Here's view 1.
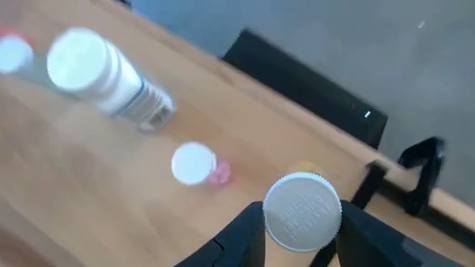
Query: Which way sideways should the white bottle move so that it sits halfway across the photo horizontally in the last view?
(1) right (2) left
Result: 1
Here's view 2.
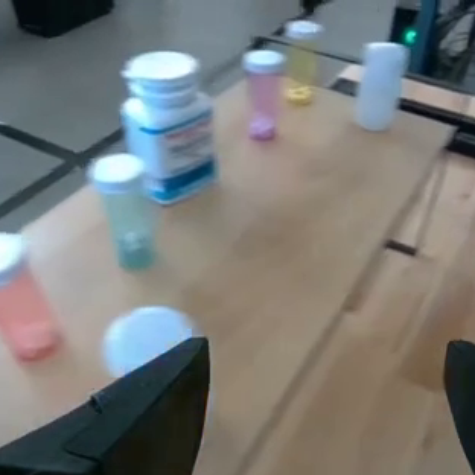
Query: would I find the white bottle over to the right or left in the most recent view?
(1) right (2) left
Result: 1
